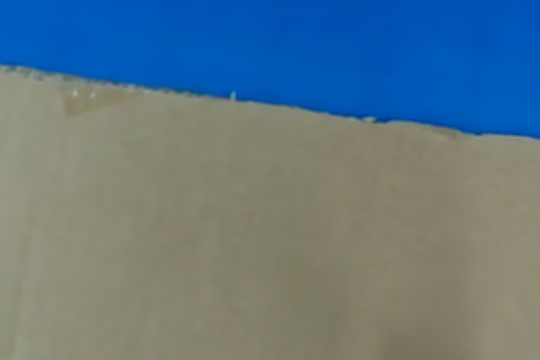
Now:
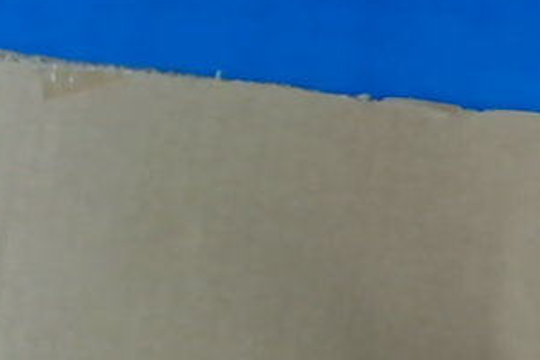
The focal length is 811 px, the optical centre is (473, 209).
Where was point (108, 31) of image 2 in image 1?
[128, 52]
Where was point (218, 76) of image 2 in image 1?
[233, 97]
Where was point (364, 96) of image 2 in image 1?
[370, 118]
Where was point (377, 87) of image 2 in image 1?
[382, 110]
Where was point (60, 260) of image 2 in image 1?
[79, 267]
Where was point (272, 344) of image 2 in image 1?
[280, 350]
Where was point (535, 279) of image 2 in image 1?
[525, 293]
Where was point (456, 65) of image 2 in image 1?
[455, 92]
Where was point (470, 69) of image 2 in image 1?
[469, 96]
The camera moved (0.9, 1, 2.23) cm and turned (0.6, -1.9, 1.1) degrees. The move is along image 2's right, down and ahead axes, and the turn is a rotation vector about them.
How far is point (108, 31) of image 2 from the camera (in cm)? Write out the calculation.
Match in image 1: (128, 52)
Lens distortion: small
Corrected for the turn = (128, 52) rotated by (-0.6, 1.9, -1.1) degrees = (157, 69)
Parallax in x = 157 - 108 = 49 px
Pixels from centre = 157 - 473 = -316 px
Depth = (focal length * move right - pixels from centre * move ahead) / parallax = (811 * 0.9 - (-316) * 2.23) / 49 = (729.9 - (-704.68)) / 49 = 1434.58 / 49 = 29.3 cm
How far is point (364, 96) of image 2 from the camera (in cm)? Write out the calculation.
Match in image 1: (370, 118)
Lens distortion: small
Corrected for the turn = (370, 118) rotated by (-0.6, 1.9, -1.1) degrees = (396, 129)
Parallax in y = 129 - 96 = 33 px
Pixels from centre = 129 - 209 = -80 px
Depth = (focal length * move down - pixels from centre * move ahead) / parallax = (811 * 1 - (-80) * 2.23) / 33 = (811 - (-178.4)) / 33 = 989.4 / 33 = 30.0 cm
